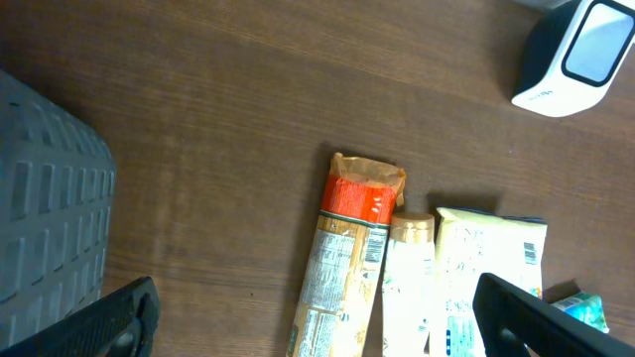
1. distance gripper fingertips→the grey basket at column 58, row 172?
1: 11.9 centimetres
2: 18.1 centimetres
2
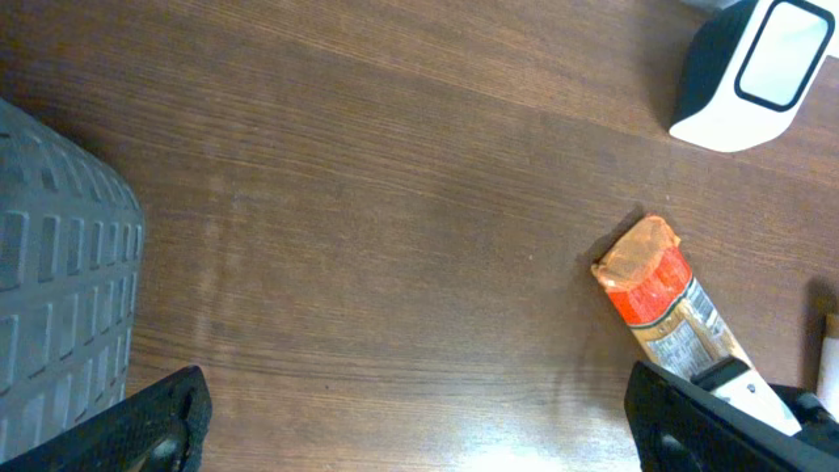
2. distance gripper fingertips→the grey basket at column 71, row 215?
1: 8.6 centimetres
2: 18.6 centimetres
2
